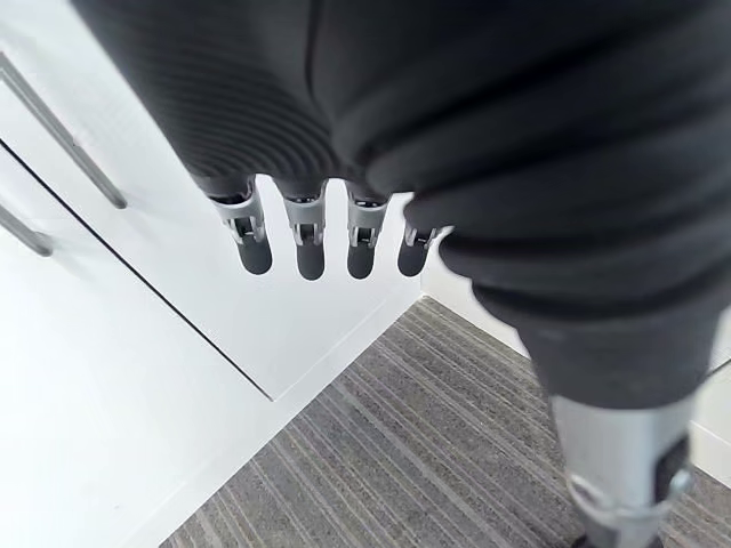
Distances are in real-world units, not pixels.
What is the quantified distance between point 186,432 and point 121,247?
29.4cm

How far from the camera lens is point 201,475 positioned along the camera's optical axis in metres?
0.53

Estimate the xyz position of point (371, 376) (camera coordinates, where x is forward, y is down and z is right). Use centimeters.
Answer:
(63.1, 16.9, -0.8)

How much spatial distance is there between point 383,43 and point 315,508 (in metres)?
0.62

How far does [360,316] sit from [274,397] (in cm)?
20.4

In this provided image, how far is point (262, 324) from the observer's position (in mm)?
486

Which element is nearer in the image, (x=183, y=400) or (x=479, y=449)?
(x=183, y=400)

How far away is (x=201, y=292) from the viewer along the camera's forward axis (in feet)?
1.27

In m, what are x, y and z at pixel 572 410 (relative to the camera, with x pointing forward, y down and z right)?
(0.088, 0.032, 0.050)

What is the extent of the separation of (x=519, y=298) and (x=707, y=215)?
0.03 m

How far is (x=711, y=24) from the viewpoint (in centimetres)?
3.5

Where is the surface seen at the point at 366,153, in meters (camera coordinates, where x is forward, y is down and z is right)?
(0.061, -0.023, -0.002)

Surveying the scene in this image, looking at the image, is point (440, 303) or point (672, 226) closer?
point (672, 226)

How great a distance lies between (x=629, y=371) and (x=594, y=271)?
0.107ft

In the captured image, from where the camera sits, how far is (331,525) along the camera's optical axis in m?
0.51

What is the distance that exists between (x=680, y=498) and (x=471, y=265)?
2.238ft

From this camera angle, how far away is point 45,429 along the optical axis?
0.35 meters

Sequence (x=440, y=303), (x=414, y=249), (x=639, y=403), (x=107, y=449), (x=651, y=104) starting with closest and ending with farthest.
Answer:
(x=651, y=104), (x=639, y=403), (x=414, y=249), (x=107, y=449), (x=440, y=303)

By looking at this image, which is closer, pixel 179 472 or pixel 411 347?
pixel 179 472

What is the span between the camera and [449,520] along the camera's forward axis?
1.620 ft

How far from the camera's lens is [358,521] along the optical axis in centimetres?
50.8

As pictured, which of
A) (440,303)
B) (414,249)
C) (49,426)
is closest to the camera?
(414,249)

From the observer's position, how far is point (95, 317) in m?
0.33
